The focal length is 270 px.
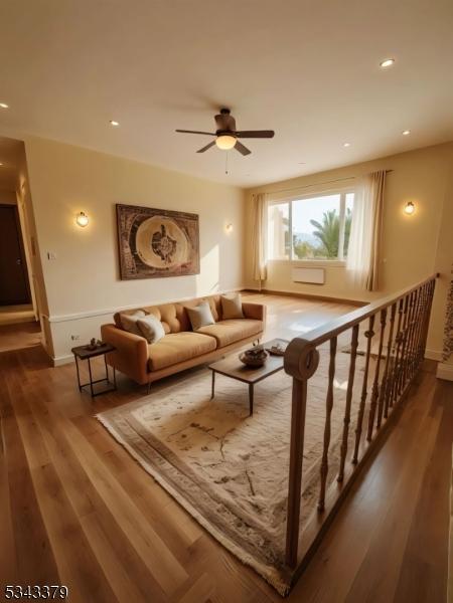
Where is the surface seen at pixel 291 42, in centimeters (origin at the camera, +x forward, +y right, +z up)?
(210, 51, 205)

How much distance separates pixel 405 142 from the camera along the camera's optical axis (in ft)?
14.2

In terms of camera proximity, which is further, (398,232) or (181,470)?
(398,232)

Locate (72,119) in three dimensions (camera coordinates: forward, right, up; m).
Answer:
(3.14, -1.82, 2.16)

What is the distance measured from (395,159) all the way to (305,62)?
3.69 meters

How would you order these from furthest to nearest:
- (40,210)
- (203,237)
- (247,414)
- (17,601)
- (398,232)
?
(203,237), (398,232), (40,210), (247,414), (17,601)

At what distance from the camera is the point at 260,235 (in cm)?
729

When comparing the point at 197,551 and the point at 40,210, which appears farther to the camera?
the point at 40,210

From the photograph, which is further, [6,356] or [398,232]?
[398,232]

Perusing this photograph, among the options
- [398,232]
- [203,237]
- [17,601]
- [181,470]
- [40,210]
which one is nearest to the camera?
[17,601]

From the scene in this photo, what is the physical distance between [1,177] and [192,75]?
5162mm

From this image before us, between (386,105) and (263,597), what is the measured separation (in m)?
4.37

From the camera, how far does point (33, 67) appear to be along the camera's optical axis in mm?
2277

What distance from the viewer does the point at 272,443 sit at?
2.00 meters

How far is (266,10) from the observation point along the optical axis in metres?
1.82

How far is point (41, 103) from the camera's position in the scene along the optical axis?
9.14 ft

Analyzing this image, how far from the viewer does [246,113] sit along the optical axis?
317 centimetres

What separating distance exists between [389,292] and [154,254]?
15.6 ft

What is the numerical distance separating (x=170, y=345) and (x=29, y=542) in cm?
180

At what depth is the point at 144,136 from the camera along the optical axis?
3.67 m

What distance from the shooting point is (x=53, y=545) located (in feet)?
4.33

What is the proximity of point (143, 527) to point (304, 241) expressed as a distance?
659 centimetres

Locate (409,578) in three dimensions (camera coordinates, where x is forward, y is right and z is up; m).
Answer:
(1.17, 0.80, -1.22)
